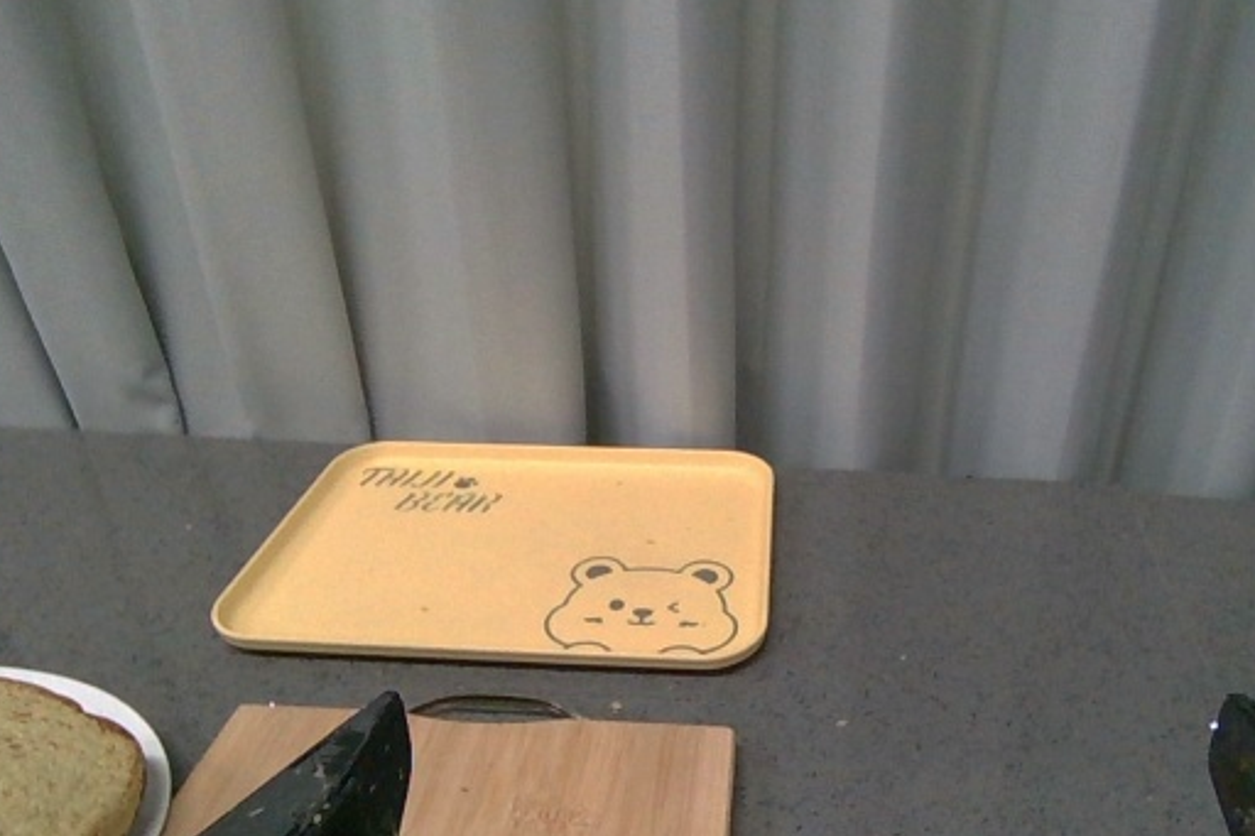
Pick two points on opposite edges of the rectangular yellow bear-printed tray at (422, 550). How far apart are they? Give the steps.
True size ≈ 31.5 cm
Edge pixels: (263, 544), (767, 562)
Apparent size = √((767 − 263)² + (562 − 544)²) = 504 px
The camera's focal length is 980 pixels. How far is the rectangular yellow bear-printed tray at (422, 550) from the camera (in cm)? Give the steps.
Depth = focal length × true size ÷ apparent size = 980 × 31.5 ÷ 504 = 61.2 cm
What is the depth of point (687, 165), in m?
0.615
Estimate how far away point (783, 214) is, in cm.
66.3
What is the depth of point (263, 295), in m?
0.667
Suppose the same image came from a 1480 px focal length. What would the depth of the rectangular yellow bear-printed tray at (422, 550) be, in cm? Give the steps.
Depth = focal length × true size ÷ apparent size = 1480 × 31.5 ÷ 504 = 92.5 cm
